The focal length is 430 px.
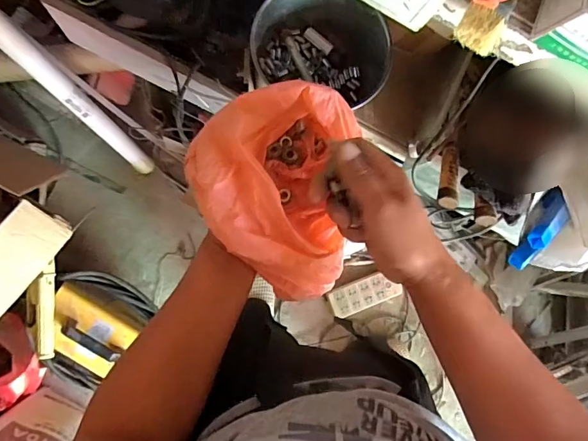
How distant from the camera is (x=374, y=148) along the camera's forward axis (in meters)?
0.355

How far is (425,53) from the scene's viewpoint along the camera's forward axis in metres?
0.900

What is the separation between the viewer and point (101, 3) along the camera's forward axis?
24.96 inches

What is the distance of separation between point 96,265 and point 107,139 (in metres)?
0.350

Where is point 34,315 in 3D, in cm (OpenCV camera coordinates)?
(-59.6, 21.9, 98.8)

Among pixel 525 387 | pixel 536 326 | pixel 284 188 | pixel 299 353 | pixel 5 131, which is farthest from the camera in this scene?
pixel 536 326

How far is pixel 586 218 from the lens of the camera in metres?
0.674

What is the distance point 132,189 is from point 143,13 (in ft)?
2.248

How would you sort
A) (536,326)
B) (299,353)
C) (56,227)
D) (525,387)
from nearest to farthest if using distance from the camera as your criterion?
1. (525,387)
2. (299,353)
3. (56,227)
4. (536,326)

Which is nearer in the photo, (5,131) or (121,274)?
(5,131)

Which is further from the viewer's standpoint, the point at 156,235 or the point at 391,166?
the point at 156,235

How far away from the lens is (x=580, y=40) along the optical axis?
1.347 feet

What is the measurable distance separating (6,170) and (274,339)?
88.6cm

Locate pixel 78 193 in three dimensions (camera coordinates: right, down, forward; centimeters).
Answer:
(-59.8, -7.4, 119.6)

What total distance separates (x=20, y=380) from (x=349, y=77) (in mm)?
949

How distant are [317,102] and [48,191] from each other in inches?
40.99

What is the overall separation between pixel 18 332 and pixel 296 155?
0.975 meters

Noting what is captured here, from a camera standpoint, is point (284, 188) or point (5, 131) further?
point (5, 131)

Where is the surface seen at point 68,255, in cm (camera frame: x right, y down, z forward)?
(-59.8, 9.3, 114.2)

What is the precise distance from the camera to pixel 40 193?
1.159 metres

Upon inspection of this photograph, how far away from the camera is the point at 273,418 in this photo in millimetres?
320

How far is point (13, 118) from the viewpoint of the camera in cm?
113.1

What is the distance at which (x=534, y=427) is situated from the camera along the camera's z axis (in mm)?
312
